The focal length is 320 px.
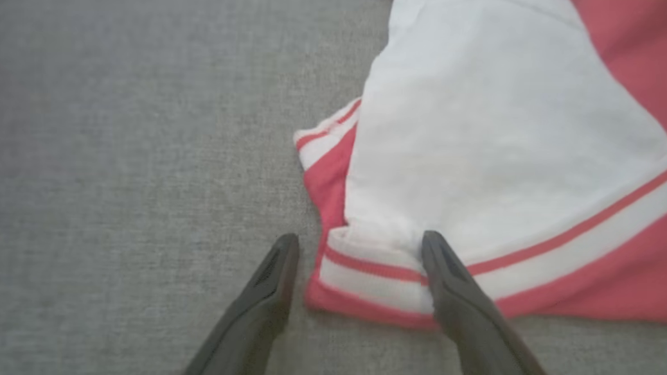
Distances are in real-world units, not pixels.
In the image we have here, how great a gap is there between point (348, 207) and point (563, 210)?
0.08m

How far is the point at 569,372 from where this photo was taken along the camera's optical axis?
0.298 feet

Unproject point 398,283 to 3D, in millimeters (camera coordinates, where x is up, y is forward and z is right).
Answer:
(-29, 92, 20)

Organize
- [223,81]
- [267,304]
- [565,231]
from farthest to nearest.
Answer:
[223,81] > [565,231] > [267,304]

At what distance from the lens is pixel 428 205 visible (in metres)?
0.10

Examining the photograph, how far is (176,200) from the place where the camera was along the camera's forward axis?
10.5cm

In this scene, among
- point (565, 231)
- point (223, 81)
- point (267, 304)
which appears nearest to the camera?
point (267, 304)

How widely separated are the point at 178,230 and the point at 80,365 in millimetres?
43

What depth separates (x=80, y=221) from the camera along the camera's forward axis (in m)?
0.10

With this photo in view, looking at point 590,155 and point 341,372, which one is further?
point 590,155

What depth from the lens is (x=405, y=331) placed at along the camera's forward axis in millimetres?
93

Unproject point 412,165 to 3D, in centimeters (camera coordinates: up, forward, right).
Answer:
(0.7, 10.6, 2.7)

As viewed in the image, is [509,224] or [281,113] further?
[281,113]

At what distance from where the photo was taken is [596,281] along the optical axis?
0.10 meters

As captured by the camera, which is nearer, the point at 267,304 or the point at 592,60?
the point at 267,304

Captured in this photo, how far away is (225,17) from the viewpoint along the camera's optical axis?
0.491 feet

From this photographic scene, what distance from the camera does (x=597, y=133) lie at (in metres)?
0.11

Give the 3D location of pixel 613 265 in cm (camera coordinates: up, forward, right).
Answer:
(-2.6, 9.6, 9.6)

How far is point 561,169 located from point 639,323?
0.07 meters

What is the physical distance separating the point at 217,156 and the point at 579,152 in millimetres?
130

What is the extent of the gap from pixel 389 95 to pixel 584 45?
0.08 m

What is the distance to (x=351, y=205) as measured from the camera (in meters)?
0.10

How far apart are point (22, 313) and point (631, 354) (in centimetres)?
19.4
